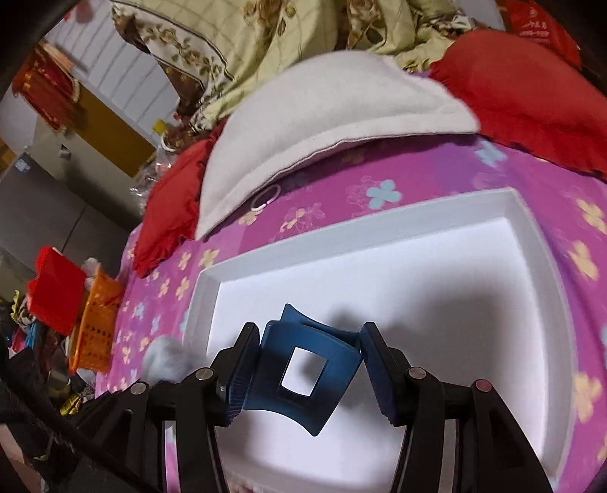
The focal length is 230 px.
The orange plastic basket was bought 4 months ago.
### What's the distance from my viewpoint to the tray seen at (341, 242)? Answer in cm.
roughly 20.0cm

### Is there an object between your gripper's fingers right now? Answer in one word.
Yes

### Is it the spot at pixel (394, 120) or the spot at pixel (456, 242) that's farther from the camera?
the spot at pixel (394, 120)

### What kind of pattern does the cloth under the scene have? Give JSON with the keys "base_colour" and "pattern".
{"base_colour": "purple-pink", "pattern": "flowers"}

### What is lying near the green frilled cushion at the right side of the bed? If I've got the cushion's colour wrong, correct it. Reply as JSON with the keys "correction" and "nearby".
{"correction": "the frilled cushion is red, not green", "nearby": "a white cushion"}

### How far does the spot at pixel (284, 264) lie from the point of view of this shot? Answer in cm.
roughly 23.7cm

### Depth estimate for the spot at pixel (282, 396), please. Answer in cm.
roughly 10.9cm

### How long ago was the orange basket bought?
4 months ago

